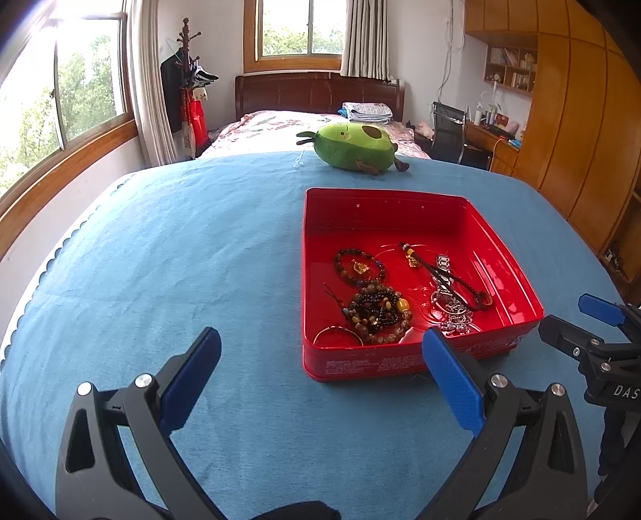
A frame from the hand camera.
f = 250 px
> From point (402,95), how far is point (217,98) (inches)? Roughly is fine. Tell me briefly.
A string stretched from point (402,95) to point (217,98) would measure 78 in.
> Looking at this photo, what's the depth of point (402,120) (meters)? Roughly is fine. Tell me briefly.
Seen from the camera, point (402,120) lies at a depth of 2.33 m.
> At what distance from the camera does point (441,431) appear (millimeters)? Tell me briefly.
Point (441,431) sits 164 mm from the camera.
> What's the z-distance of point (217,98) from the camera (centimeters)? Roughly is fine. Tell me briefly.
In this image, the depth of point (217,98) is roughly 203 cm.
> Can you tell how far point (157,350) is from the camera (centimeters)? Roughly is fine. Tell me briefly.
The estimated depth of point (157,350) from the camera is 21 cm.
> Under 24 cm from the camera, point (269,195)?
No
